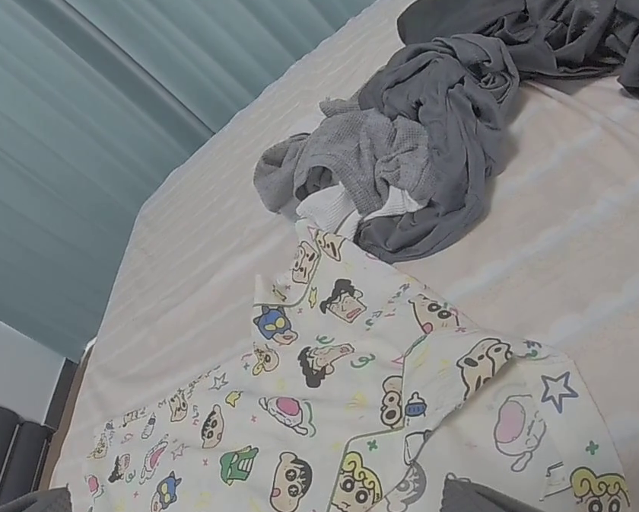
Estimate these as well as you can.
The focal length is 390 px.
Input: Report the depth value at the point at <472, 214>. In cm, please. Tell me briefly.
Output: 35.4 cm, roughly.
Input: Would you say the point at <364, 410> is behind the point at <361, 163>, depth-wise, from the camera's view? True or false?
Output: false
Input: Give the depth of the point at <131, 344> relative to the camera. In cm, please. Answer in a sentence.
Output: The depth is 68.4 cm.
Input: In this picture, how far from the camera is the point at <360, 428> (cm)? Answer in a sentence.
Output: I'd say 29.7 cm.
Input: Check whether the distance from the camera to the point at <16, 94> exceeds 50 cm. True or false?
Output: true
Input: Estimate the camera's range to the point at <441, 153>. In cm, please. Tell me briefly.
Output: Close to 36.0 cm.
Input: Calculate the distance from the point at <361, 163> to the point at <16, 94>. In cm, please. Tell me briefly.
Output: approx 151.9 cm
